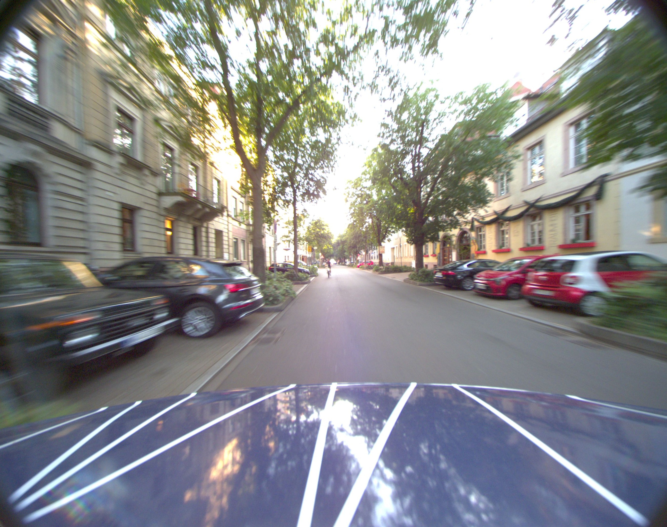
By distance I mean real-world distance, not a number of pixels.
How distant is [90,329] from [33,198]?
25.4ft

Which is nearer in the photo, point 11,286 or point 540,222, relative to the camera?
point 11,286

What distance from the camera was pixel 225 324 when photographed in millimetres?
4551

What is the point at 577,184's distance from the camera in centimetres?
1093

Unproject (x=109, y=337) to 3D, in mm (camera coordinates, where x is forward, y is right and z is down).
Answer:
(2829, -2722, 861)

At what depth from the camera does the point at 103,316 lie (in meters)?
2.93

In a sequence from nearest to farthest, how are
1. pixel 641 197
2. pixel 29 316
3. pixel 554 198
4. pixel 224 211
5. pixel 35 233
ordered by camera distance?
1. pixel 29 316
2. pixel 641 197
3. pixel 35 233
4. pixel 554 198
5. pixel 224 211

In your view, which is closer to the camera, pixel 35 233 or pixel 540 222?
pixel 35 233

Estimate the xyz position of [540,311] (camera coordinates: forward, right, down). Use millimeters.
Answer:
(6902, 6067, 1331)

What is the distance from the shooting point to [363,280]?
60.6 ft

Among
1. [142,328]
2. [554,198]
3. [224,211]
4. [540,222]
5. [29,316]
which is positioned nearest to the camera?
[29,316]

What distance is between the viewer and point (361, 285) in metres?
15.3

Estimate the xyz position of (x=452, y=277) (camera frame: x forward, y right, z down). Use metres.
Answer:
(10.50, 5.25, 0.49)

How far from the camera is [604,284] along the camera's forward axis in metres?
5.54

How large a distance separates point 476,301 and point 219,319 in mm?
8604

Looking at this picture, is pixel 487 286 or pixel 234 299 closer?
pixel 234 299

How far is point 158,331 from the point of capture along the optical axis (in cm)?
366

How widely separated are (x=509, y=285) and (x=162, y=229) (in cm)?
1486

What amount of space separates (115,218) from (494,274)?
1435 centimetres

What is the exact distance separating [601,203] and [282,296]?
1384 centimetres

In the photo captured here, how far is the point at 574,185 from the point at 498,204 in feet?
16.7

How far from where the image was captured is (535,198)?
13.2 metres

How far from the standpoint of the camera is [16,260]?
6.18 metres
